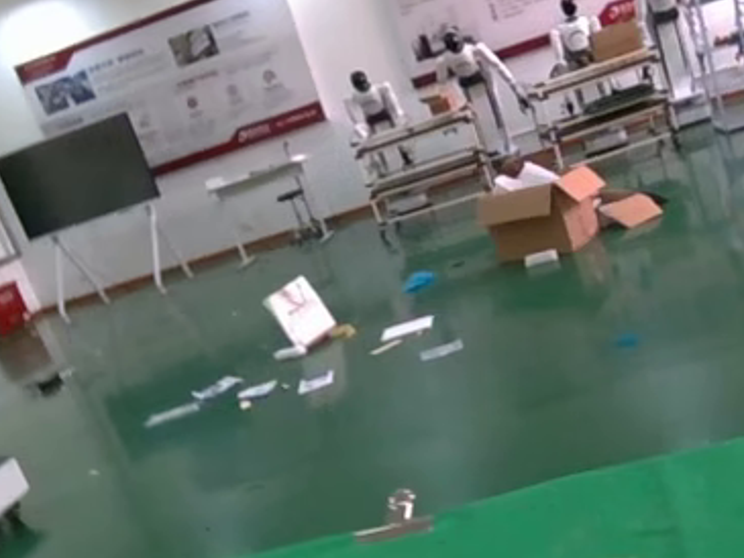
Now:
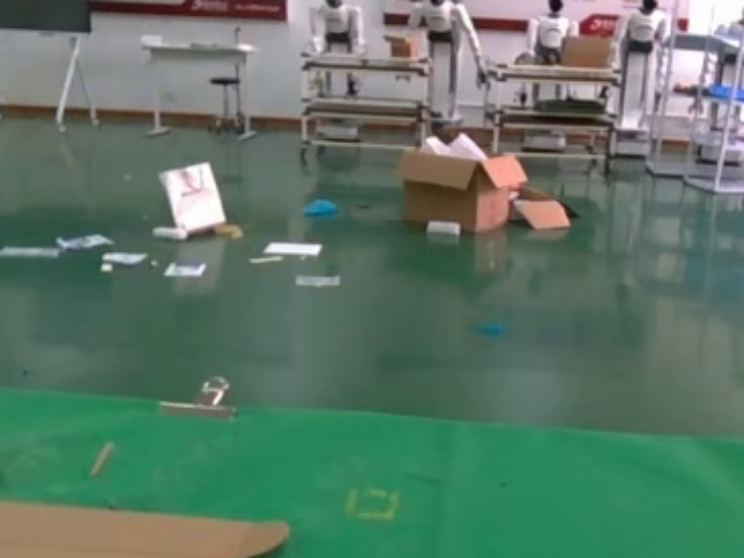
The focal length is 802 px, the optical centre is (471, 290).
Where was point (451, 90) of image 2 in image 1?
[499, 125]
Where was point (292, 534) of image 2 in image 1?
out of view
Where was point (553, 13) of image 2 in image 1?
[570, 17]
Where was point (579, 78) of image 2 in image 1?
[618, 68]
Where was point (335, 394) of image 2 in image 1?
[497, 455]
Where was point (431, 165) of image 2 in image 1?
[508, 203]
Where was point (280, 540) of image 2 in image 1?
out of view
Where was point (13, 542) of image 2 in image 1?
out of view
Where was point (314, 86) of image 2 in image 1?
[372, 169]
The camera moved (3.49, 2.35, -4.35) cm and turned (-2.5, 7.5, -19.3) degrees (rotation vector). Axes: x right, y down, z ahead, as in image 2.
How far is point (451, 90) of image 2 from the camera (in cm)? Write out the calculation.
Same point in image 1: (499, 125)
Lens distortion: small
With the camera's turn undone = (499, 125) rotated by (2.5, -7.5, 19.3) degrees = (455, 90)
Parallax in x = 455 - 451 = 4 px, too small to triangulate
Depth by eye ≈ 636.2 cm
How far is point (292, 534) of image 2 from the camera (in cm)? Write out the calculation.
Same point in image 1: out of view, so can't triangulate
Depth by eye ≈ 59.1 cm
